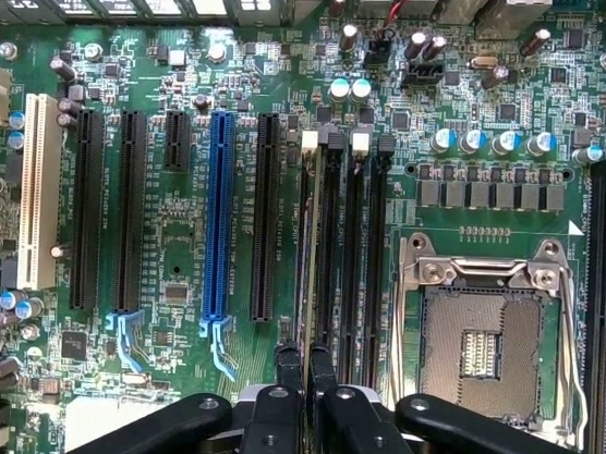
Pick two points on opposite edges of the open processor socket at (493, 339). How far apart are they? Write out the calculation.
Physical span ≈ 7.8 cm
Edges: (392, 333), (576, 344)
Span in the image = √((576 − 392)² + (344 − 333)²) = 184 px
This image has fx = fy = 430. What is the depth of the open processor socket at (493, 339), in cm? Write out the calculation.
Depth = focal length × physical span ÷ span in the image = 430 × 7.8 ÷ 184 = 18.2 cm
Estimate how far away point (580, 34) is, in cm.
18.3
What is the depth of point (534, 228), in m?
0.184
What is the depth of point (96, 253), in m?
0.196
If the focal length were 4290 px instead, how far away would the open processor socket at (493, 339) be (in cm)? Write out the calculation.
Depth = focal length × physical span ÷ span in the image = 4290 × 7.8 ÷ 184 = 181.9 cm
